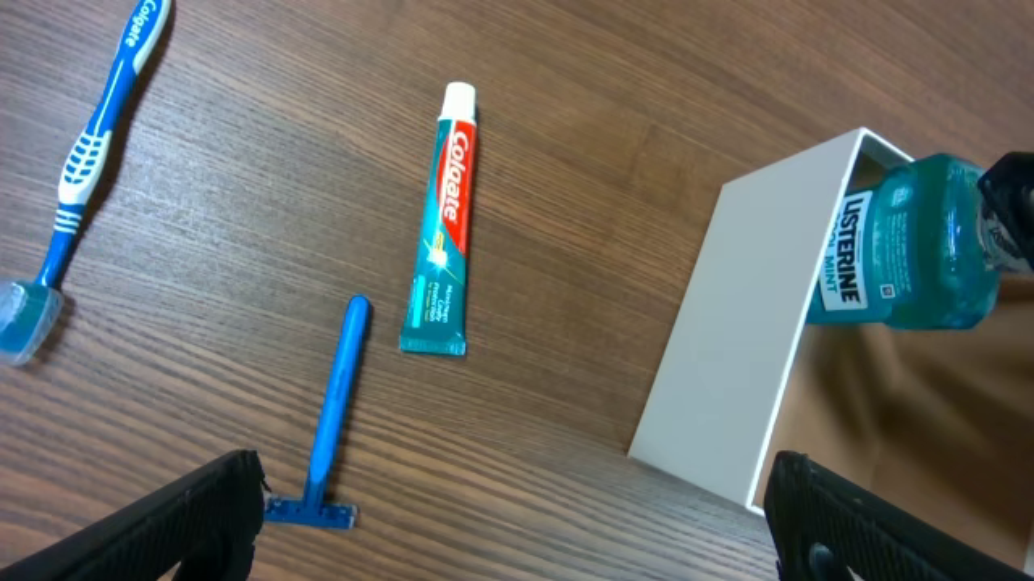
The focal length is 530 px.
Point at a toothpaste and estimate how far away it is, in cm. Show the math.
Pixel: (432, 328)
Edges: (433, 352), (445, 96)
Size in pixels = sqrt((445 - 433)^2 + (352 - 96)^2) = 256 px
Physical size: about 13.6 cm
Distance from the camera = focal length * physical size / size in pixels = 530 * 13.6 / 256 = 28.2 cm
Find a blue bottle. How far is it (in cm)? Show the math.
Pixel: (921, 247)
Edges: (920, 160), (920, 328)
Size in pixels = 328 - 160 = 168 px
Physical size: about 7.1 cm
Distance from the camera = focal length * physical size / size in pixels = 530 * 7.1 / 168 = 22.4 cm
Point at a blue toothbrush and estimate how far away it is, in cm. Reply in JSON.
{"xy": [29, 299], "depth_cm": 22.1}
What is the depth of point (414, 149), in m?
0.287
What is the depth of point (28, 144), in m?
0.237
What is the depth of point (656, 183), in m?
0.328
